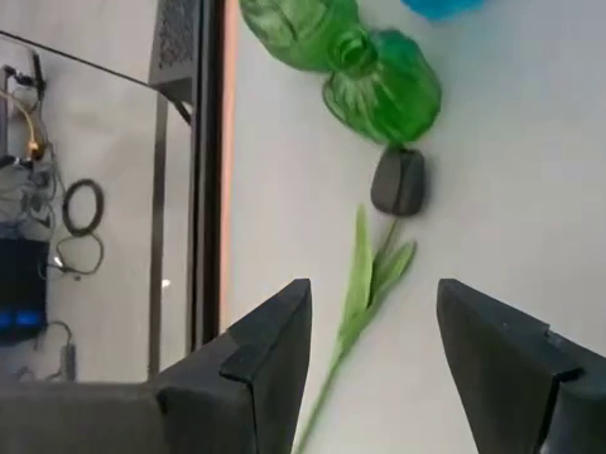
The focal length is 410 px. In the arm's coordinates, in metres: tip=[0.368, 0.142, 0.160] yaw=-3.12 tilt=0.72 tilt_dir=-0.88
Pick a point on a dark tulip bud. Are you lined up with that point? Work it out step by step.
Dark tulip bud: pixel (399, 180)
Where the gripper would land if lowered vertically: (488, 307)
Gap right in the picture ≈ -0.042 m
Gap up in the picture ≈ 0.078 m
Picture right, in the arm's axes = (cos(yaw), sin(yaw)) = (cos(-3.12), sin(-3.12)) = (-1.000, -0.022)
Picture up, in the arm's axes = (-sin(yaw), cos(yaw)) = (0.022, -1.000)
Move = gap right × picture right + gap up × picture up = -0.042 × (-1.000, -0.022) + 0.078 × (0.022, -1.000) = (0.044, -0.077) m
Goal = tip + move = (0.368, 0.142) + (0.044, -0.077) = (0.412, 0.065) m
Distance to move = √(0.044² + (-0.077)²) = 0.089 m
Lined up (within 0.02 m)? 0.089 ≥ 0.02, so no
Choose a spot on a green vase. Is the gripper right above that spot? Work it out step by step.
Green vase: pixel (380, 77)
Where the gripper would land if lowered vertically: (488, 307)
Gap right in the picture ≈ -0.040 m
Gap up in the picture ≈ 0.133 m
Picture right, in the arm's axes = (cos(yaw), sin(yaw)) = (cos(-3.12), sin(-3.12)) = (-1.000, -0.022)
Picture up, in the arm's axes = (-sin(yaw), cos(yaw)) = (0.022, -1.000)
Move = gap right × picture right + gap up × picture up = -0.040 × (-1.000, -0.022) + 0.133 × (0.022, -1.000) = (0.043, -0.132) m
Goal = tip + move = (0.368, 0.142) + (0.043, -0.132) = (0.411, 0.010) m
Distance to move = √(0.043² + (-0.132)²) = 0.139 m
Lined up (within 0.02 m)? 0.139 ≥ 0.02, so no
